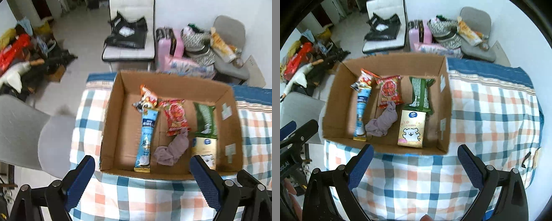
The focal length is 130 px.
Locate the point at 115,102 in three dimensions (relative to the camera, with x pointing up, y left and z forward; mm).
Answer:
(22, 53, 336)

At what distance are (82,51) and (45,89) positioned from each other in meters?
0.77

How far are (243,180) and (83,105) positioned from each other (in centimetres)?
46.4

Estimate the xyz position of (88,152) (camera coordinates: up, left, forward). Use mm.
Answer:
(-122, 143, 347)

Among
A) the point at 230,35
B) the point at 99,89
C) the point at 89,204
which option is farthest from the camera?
the point at 230,35

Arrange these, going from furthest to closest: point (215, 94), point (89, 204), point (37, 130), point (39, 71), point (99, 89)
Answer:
point (39, 71) > point (37, 130) > point (99, 89) > point (215, 94) > point (89, 204)

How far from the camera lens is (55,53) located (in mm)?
1393

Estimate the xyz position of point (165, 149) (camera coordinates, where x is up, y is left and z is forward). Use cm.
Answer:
(-10.1, -7.6, 31.6)

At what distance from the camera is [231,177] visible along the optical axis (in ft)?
0.90

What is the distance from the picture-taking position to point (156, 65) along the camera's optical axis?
3.900 ft

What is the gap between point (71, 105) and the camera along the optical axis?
1.29 m

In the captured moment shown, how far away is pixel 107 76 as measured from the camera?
18.38 inches

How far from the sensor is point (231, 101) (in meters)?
0.30

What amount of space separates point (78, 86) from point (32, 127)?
2.739 feet

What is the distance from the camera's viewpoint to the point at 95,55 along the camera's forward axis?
161.4 cm

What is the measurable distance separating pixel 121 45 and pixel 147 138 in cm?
89.0

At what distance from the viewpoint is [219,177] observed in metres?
0.07

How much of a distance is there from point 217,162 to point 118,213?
326 millimetres

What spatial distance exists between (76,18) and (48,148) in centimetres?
326.4

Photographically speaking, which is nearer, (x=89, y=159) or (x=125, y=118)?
(x=89, y=159)

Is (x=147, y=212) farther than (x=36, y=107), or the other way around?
(x=36, y=107)

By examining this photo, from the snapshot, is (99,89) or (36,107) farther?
(36,107)

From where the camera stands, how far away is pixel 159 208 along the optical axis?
258 mm
